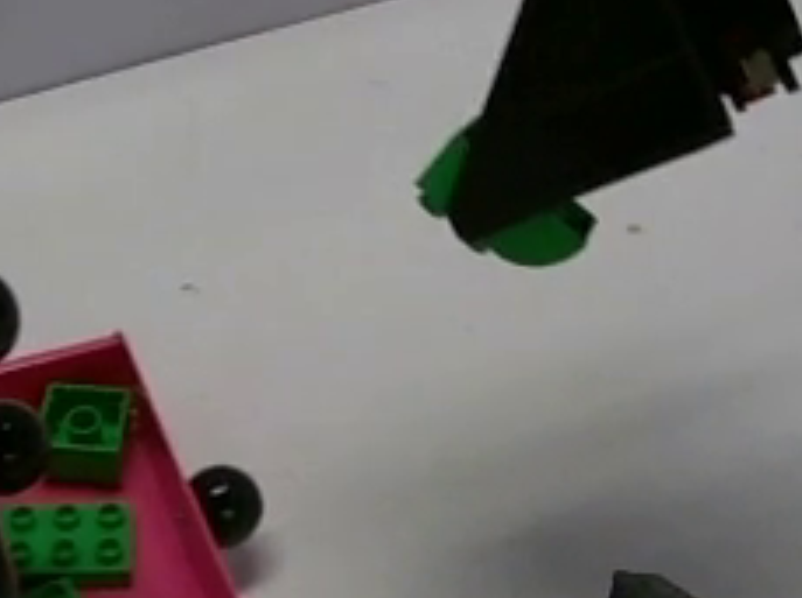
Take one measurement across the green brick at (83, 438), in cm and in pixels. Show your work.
Actual size: about 3.8 cm
Edge pixels: (79, 479), (90, 385)
Apparent size = sqrt((90 - 79)^2 + (479 - 385)^2) = 95 px
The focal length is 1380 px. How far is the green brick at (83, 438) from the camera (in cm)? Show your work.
Depth = focal length * actual size / apparent size = 1380 * 3.8 / 95 = 55.2 cm
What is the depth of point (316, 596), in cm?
50.9
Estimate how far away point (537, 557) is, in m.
0.518
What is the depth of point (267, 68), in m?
0.720
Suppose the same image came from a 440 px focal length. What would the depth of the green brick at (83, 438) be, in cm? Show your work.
Depth = focal length * actual size / apparent size = 440 * 3.8 / 95 = 17.6 cm
